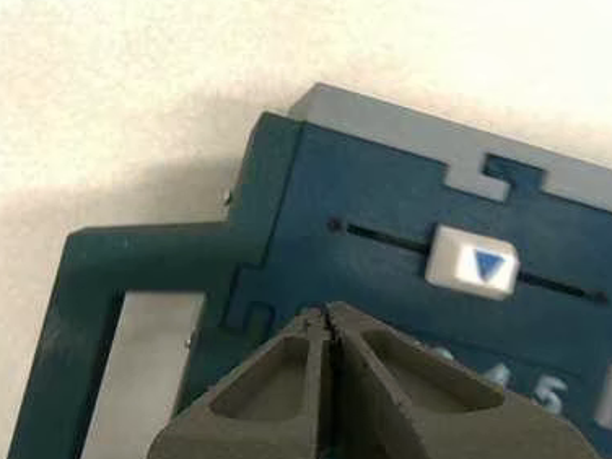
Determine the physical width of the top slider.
About 0.014 m.
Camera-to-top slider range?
About 0.173 m.
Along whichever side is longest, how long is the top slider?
About 0.023 m.
